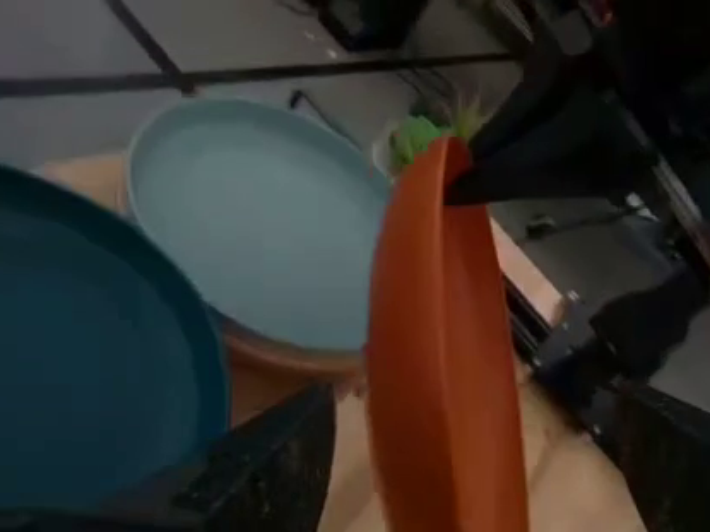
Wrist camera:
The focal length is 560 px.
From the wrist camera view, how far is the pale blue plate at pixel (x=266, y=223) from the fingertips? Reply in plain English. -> The distance from the fingertips to the pale blue plate at pixel (x=266, y=223) is 245 millimetres.
